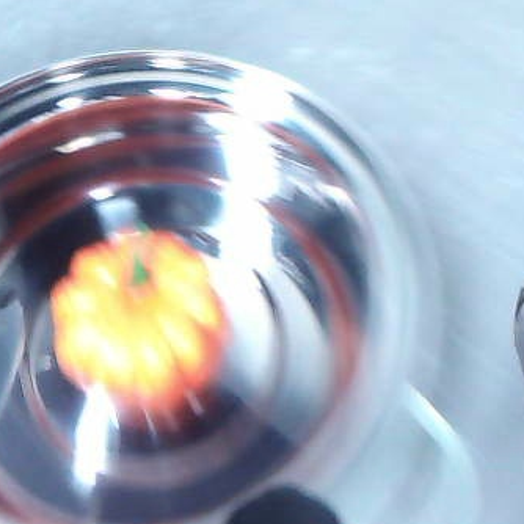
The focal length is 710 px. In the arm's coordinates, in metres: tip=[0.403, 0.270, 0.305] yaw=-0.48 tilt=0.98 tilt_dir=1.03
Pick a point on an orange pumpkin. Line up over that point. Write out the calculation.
Orange pumpkin: at (140, 320)
Where the gripper would land: (221, 495)
Error right in the image: about -0.039 m
Error up in the image: about 0.064 m
Image right, in the arm's axes = (cos(yaw), sin(yaw)) = (cos(-0.48), sin(-0.48)) = (0.887, -0.462)
Image up, in the arm's axes = (-sin(yaw), cos(yaw)) = (0.462, 0.887)
Move = error right * image right + error up * image up = -0.039 * (0.887, -0.462) + 0.064 * (0.462, 0.887) = (-0.005, 0.075) m
New position = tip + move = (0.403, 0.270) + (-0.005, 0.075) = (0.398, 0.345) m
Distance to move = sqrt((-0.005)^2 + 0.075^2) = 0.075 m
Lined up to begin with (within 0.02 m)? 0.075 >= 0.02, so no
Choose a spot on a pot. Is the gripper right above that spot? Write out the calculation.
Pot: at (283, 189)
Where the gripper would land: (221, 495)
Error right in the image: about 0.023 m
Error up in the image: about 0.139 m
Image right, in the arm's axes = (cos(yaw), sin(yaw)) = (cos(-0.48), sin(-0.48)) = (0.887, -0.462)
Image up, in the arm's axes = (-sin(yaw), cos(yaw)) = (0.462, 0.887)
Move = error right * image right + error up * image up = 0.023 * (0.887, -0.462) + 0.139 * (0.462, 0.887) = (0.085, 0.113) m
New position = tip + move = (0.403, 0.270) + (0.085, 0.113) = (0.488, 0.383) m
Distance to move = sqrt(0.085^2 + 0.113^2) = 0.141 m
Lined up (within 0.02 m)? 0.141 >= 0.02, so no
